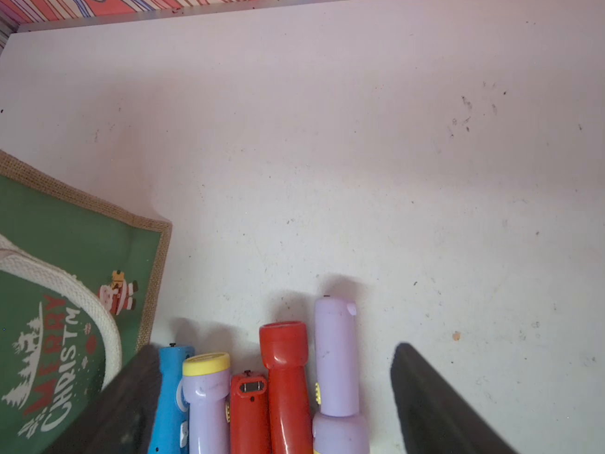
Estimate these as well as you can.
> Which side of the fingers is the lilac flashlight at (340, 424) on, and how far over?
Right 2.0 inches.
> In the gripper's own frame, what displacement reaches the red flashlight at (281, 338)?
Right 0.1 inches, down 6.1 inches, forward 5.2 inches.
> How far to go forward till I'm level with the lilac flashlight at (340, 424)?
3.3 inches.
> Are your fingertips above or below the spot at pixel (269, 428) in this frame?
Above.
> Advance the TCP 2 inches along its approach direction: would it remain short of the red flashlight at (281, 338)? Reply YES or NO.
YES.
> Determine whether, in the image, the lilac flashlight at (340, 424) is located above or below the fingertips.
Below.
